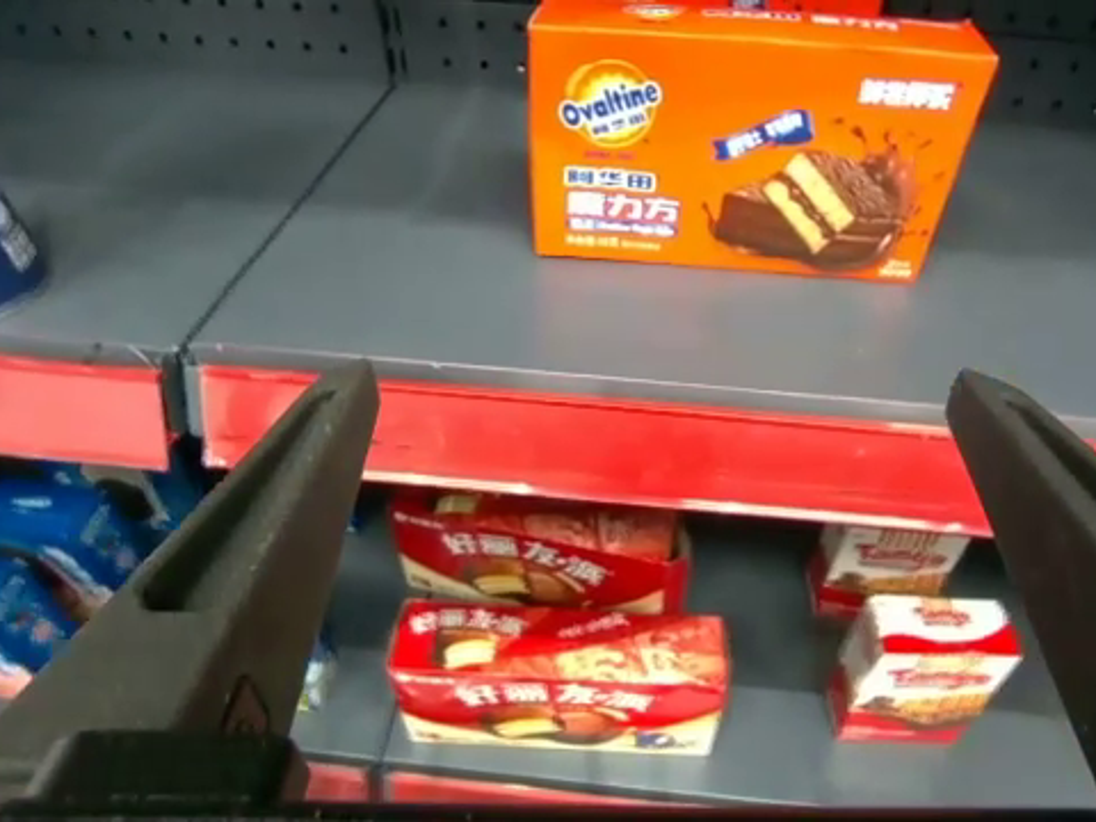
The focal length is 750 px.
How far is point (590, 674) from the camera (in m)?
0.512
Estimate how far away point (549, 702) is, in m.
0.531
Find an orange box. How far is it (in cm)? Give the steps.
Pixel: (752, 133)
Edge pixels: (530, 121), (963, 152)
Apparent size = sqrt((963 - 530)^2 + (152 - 121)^2) = 434 px
True size: about 17.6 cm
Distance from the camera = focal length * true size / apparent size = 750 * 17.6 / 434 = 30.4 cm
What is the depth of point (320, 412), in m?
0.105
